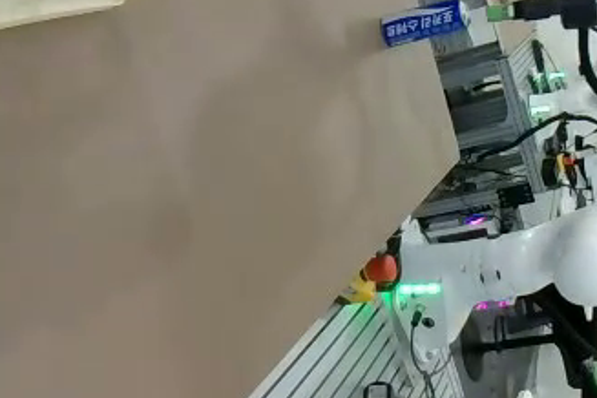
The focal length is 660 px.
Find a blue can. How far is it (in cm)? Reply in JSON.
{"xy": [429, 20], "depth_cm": 99.7}
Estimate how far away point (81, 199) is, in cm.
43.9
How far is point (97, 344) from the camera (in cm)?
42.7
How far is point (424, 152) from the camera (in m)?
1.07
